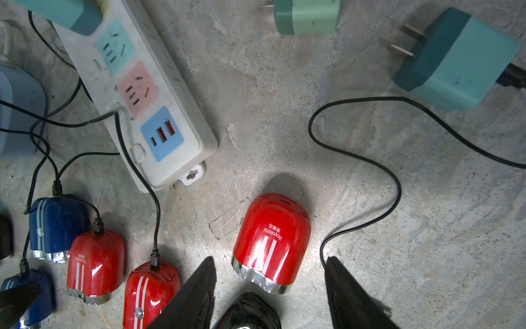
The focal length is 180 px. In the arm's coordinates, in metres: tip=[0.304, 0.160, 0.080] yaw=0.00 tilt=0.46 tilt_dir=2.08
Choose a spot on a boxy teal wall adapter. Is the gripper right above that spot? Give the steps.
Boxy teal wall adapter: pixel (455, 59)
Where the gripper would land: (283, 230)
Offset right in the image ~ 0.103 m
Offset up in the image ~ 0.109 m
Image right, in the arm's axes = (cos(yaw), sin(yaw)) = (cos(0.00), sin(0.00)) = (1.000, 0.000)
Image up, in the arm's axes = (-sin(yaw), cos(yaw)) = (0.000, 1.000)
Move = offset right * image right + offset up * image up = 0.103 * (1.000, 0.000) + 0.109 * (0.000, 1.000) = (0.103, 0.109) m
New position = tip + move = (0.304, 0.160) + (0.103, 0.109) = (0.407, 0.269) m
Length of the move = sqrt(0.103**2 + 0.109**2) = 0.150 m
Lined up (within 0.02 m)? 0.150 >= 0.02, so no
